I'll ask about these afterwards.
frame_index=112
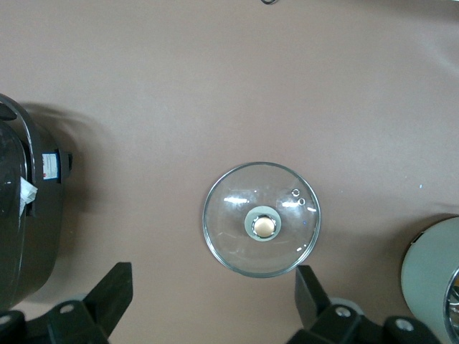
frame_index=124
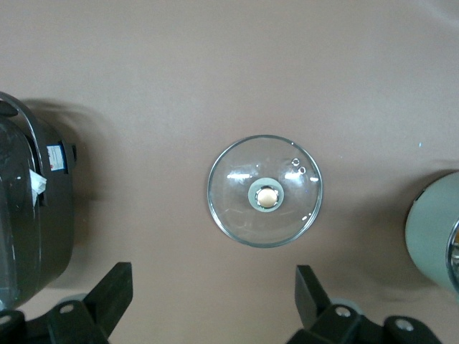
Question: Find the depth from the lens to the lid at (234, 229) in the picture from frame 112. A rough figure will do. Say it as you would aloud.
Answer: Five hundred seventy-four millimetres

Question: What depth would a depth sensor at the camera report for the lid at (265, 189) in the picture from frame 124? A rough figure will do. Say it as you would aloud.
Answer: Five hundred twenty-six millimetres

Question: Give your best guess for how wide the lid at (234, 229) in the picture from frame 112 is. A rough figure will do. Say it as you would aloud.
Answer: Two hundred forty-two millimetres

